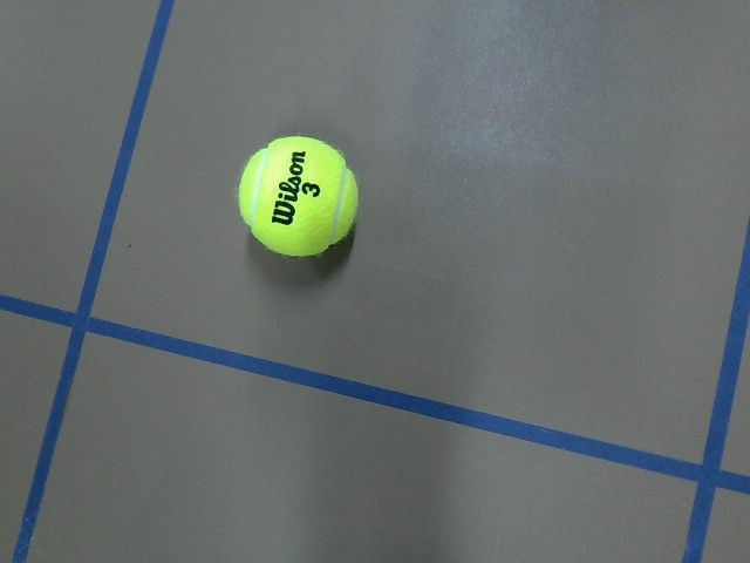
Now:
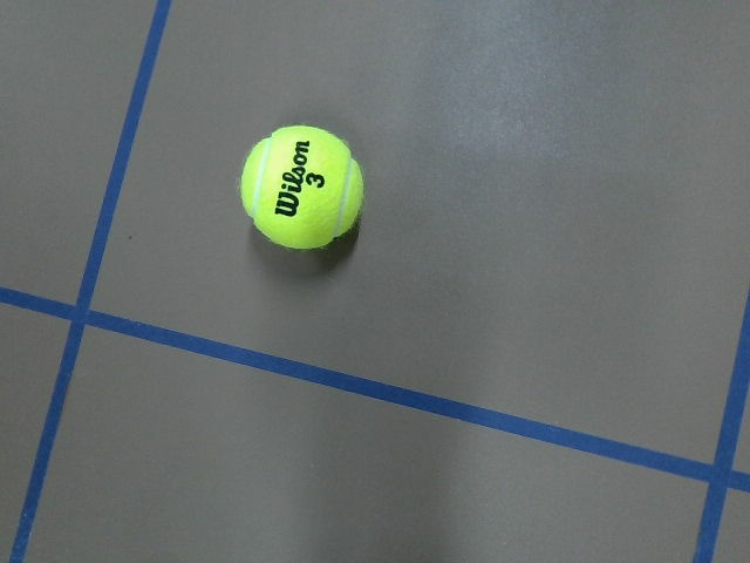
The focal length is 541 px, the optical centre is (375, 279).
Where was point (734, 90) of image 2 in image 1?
[718, 100]
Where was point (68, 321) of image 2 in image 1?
[69, 329]
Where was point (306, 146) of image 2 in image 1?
[302, 156]
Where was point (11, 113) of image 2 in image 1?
[12, 124]
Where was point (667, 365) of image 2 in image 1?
[656, 367]
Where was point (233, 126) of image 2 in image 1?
[231, 136]
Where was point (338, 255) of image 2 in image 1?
[333, 262]
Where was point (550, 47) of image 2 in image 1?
[539, 58]
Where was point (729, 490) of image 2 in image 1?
[718, 490]
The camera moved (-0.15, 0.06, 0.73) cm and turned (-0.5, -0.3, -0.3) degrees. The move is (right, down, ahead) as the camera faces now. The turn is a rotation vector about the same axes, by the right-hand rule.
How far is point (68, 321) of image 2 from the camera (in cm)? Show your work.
Match in image 1: (69, 329)
Lens distortion: small
With the camera's turn undone = (69, 329) rotated by (0.5, 0.3, 0.3) degrees = (73, 323)
Shift in x = 73 - 68 = 5 px, too small to triangulate
Estimated depth ≈ 36.0 cm
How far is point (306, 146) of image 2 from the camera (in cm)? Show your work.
Match in image 1: (302, 156)
Lens distortion: small
With the camera's turn undone = (302, 156) rotated by (0.5, 0.3, 0.3) degrees = (305, 151)
Shift in y = 151 - 146 = 5 px, too small to triangulate
Estimated depth ≈ 28.6 cm
